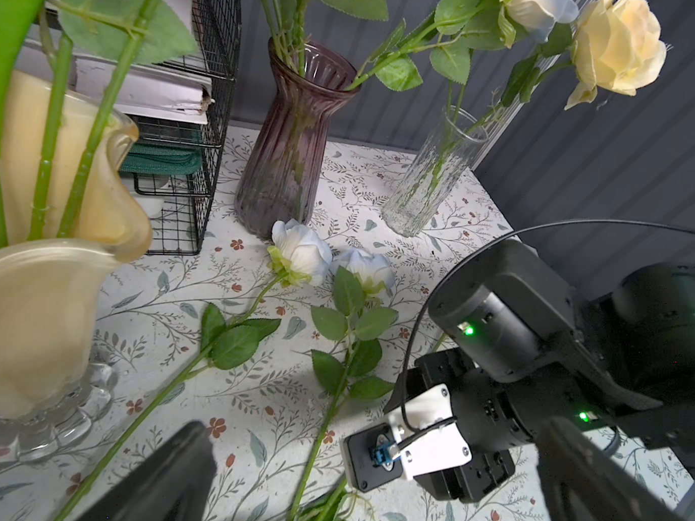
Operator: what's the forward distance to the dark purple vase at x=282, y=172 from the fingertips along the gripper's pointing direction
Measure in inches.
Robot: Close to 13 inches.
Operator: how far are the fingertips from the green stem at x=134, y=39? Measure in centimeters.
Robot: I'd put it at 19 centimeters.
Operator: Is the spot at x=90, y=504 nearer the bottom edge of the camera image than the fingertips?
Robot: Yes.
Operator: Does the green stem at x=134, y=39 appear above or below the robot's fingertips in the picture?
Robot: In the picture, the green stem at x=134, y=39 is above the robot's fingertips.
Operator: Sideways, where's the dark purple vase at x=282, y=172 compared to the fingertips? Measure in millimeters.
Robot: Probably 103 millimeters to the left.
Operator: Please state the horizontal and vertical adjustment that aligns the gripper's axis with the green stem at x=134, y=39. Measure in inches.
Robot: It's 4 inches to the left and 4 inches up in the gripper's frame.
